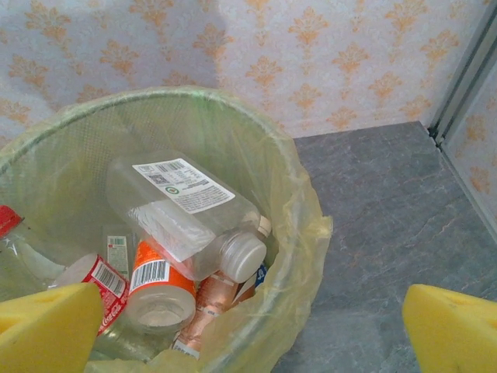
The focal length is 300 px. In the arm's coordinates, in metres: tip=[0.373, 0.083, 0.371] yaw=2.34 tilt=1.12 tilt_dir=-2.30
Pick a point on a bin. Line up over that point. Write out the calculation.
Bin: at (52, 166)
Where the gripper would land: (274, 347)
Gap right in the picture ≈ -0.201 m
Gap up in the picture ≈ 0.156 m
Picture right, in the arm's axes = (cos(yaw), sin(yaw)) = (cos(2.34), sin(2.34)) = (-0.696, 0.718)
Picture up, in the arm's axes = (-sin(yaw), cos(yaw)) = (-0.718, -0.696)
Move = gap right * picture right + gap up * picture up = -0.201 * (-0.696, 0.718) + 0.156 * (-0.718, -0.696) = (0.028, -0.253) m
New position = tip + move = (0.373, 0.083) + (0.028, -0.253) = (0.401, -0.170) m
Length of the move = sqrt(0.028^2 + (-0.253)^2) = 0.255 m
Lined up before the move (within 0.02 m)? 0.255 >= 0.02, so no
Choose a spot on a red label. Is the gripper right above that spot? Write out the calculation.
Red label: at (112, 285)
Where the gripper would land: (274, 347)
Gap right in the picture ≈ -0.144 m
Gap up in the picture ≈ 0.061 m
Picture right, in the arm's axes = (cos(yaw), sin(yaw)) = (cos(2.34), sin(2.34)) = (-0.696, 0.718)
Picture up, in the arm's axes = (-sin(yaw), cos(yaw)) = (-0.718, -0.696)
Move = gap right * picture right + gap up * picture up = -0.144 * (-0.696, 0.718) + 0.061 * (-0.718, -0.696) = (0.056, -0.146) m
New position = tip + move = (0.373, 0.083) + (0.056, -0.146) = (0.429, -0.063) m
Length of the move = sqrt(0.056^2 + (-0.146)^2) = 0.156 m
Lined up (within 0.02 m)? 0.156 >= 0.02, so no
